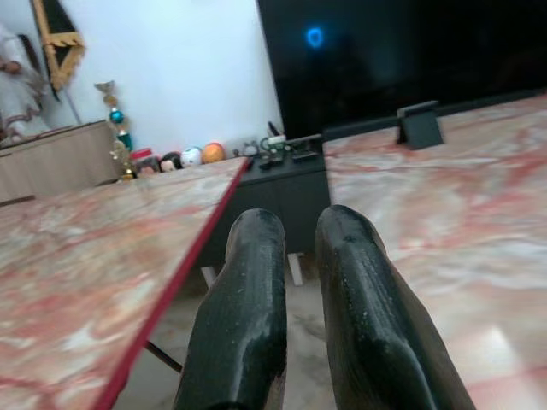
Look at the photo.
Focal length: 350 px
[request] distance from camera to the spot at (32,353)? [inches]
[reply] Around 14.1 in.
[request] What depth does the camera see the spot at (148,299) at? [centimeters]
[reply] About 40.2 cm from the camera.
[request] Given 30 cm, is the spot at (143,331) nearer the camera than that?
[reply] no
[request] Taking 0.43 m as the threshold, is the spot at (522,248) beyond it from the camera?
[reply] no
